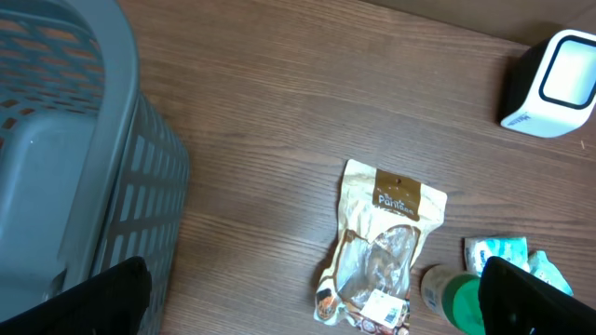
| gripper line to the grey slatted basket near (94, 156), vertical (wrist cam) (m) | up 0.01 |
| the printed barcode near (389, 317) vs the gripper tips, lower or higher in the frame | lower |
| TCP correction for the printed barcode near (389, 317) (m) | right 0.12 and down 0.27 |
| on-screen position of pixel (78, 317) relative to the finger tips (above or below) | below |
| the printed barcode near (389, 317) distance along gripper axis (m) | 0.19 |
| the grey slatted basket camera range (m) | 0.15 |
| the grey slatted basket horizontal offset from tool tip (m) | left 0.10 |
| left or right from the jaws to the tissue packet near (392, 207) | right |
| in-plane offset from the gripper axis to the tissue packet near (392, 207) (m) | right 0.13 and down 0.15 |
